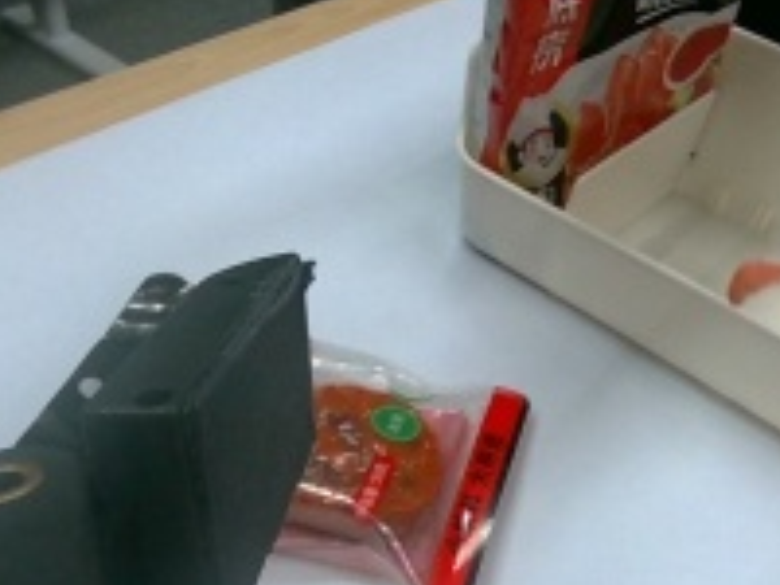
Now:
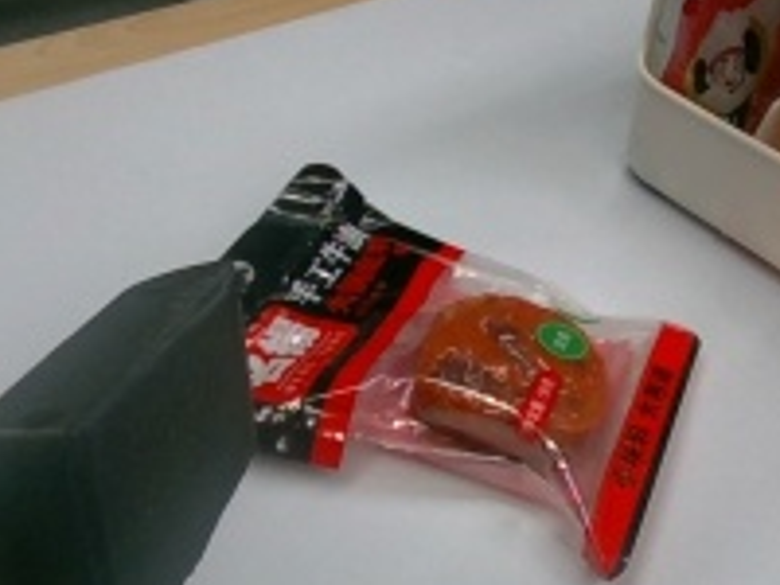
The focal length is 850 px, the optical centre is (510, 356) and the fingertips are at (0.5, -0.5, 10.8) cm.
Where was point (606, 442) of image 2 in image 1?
[439, 515]
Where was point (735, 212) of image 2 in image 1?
[560, 275]
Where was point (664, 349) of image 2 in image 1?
[495, 415]
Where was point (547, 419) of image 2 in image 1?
[381, 503]
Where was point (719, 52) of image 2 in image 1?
[528, 134]
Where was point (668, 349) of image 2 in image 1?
[499, 415]
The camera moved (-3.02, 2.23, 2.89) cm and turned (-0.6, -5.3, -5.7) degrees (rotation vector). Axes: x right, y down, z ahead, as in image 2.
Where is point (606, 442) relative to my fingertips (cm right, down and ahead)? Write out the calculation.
Match in image 1: (439, 515)
Lens distortion: small
Without the rotation = (439, 515) rotated by (0.6, 5.3, 5.7) degrees = (503, 501)
Disparity in x = 503 - 606 = -103 px
Pixels from centre = 503 - 510 = -7 px
Depth = (focal length × move right - pixels from centre × move ahead) / disparity = (850 × (-3.02) - (-7) × 2.89) / (-103) = (-2567 - (-20.23)) / (-103) = -2546.77 / (-103) = 24.7 cm
Right of the camera = (x - centre x) × depth / focal length = (606 - 510) × 24.7 / 850 = 2.8 cm
Down from the camera = (y - centre y) × depth / focal length = (442 - 356) × 24.7 / 850 = 2.5 cm
Offset = (right, down, depth) - fingertips = (2.8, 2.5, 24.7) - (0.5, -0.5, 10.8) = (2.3, 3.0, 13.9) cm
Between the fingers? no
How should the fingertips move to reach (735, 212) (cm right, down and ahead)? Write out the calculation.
Match in image 1: (560, 275)
Lens distortion: small
Without the rotation = (560, 275) rotated by (0.6, 5.3, 5.7) degrees = (648, 275)
Disparity in x = 648 - 735 = -87 px
Pixels from centre = 648 - 510 = 138 px
Depth = (focal length × move right - pixels from centre × move ahead) / disparity = (850 × (-3.02) - 138 × 2.89) / (-87) = (-2567 - 398.82) / (-87) = -2965.82 / (-87) = 34.1 cm
Right of the camera = (x - centre x) × depth / focal length = (735 - 510) × 34.1 / 850 = 9.0 cm
Down from the camera = (y - centre y) × depth / focal length = (212 - 356) × 34.1 / 850 = -5.8 cm
Offset = (right, down, depth) - fingertips = (9.0, -5.8, 34.1) - (0.5, -0.5, 10.8) = (8.5, -5.3, 23.3) cm
Between the fingers? no
